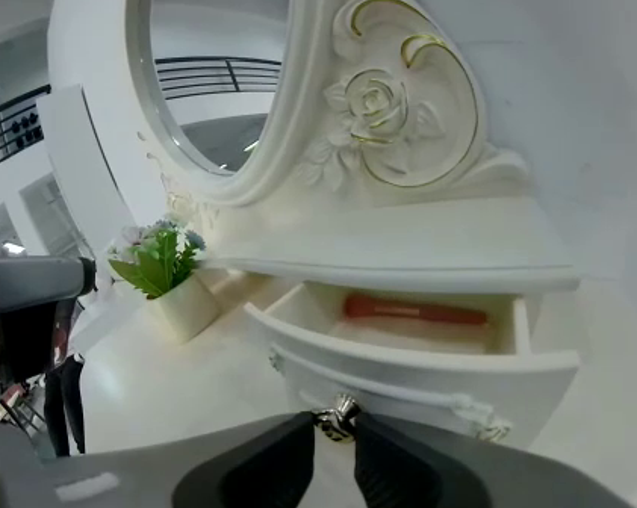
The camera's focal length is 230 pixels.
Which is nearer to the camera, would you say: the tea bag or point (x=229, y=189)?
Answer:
The camera can't see the tea bag from here.
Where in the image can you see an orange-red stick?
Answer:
(x=413, y=312)
